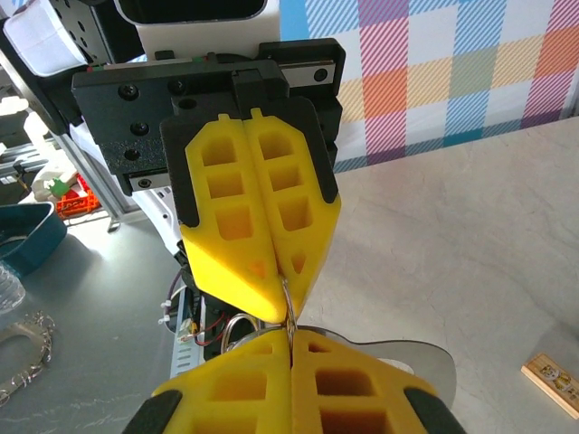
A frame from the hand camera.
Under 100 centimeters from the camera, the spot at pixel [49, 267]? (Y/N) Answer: Y
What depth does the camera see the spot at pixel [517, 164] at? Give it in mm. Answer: It's roughly 651 millimeters from the lens.
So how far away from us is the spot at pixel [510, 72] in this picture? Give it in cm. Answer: The spot at pixel [510, 72] sits about 70.4 centimeters away.
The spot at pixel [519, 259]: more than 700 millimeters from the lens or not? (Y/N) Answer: N
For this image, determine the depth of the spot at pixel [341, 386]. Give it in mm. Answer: Somewhere near 73 millimeters.
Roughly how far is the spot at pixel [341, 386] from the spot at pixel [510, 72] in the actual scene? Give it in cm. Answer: Close to 83.6 centimeters.
